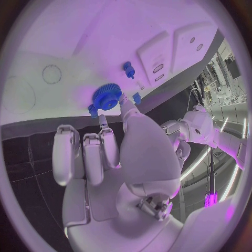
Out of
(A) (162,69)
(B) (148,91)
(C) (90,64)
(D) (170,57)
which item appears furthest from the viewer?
(B) (148,91)

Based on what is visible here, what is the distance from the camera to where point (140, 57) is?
3.39 inches

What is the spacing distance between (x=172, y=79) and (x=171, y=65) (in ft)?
0.297

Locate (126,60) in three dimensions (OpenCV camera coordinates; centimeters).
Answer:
(0.5, -7.6, 8.5)

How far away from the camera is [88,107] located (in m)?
0.143

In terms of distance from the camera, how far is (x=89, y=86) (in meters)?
0.098

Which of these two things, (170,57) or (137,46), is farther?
(170,57)

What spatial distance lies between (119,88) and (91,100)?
0.058 m

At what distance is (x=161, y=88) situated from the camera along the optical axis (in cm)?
23.3

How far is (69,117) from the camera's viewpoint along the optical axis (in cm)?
13.4

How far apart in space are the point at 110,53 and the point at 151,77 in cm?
11.6

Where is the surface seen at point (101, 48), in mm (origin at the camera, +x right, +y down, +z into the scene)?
(-23, -66, 56)

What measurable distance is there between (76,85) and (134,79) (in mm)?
109

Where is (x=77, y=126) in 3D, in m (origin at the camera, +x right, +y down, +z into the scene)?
(-0.143, 0.001, 0.195)

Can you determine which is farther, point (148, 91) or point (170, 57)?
point (148, 91)

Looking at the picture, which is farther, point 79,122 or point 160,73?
point 79,122

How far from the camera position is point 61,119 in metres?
0.122

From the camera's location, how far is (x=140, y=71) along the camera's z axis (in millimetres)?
121

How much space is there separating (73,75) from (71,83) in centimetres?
1.1

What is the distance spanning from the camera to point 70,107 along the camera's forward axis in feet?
0.355

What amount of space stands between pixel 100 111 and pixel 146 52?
0.158m

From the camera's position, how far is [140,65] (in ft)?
0.342

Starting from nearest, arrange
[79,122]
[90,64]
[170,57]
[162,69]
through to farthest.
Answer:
[90,64] < [170,57] < [162,69] < [79,122]
